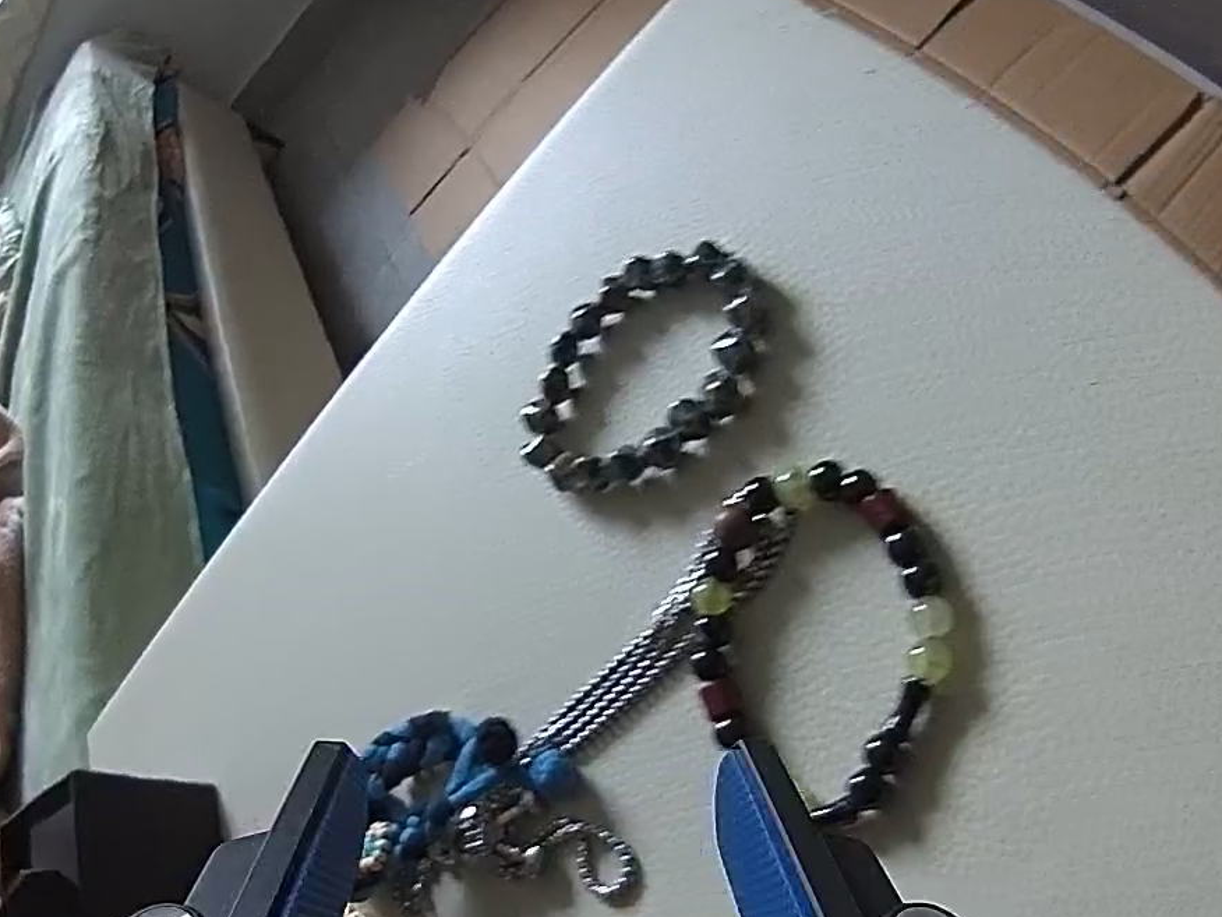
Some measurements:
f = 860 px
true width of the jewelry at (642,279) - 0.070 m
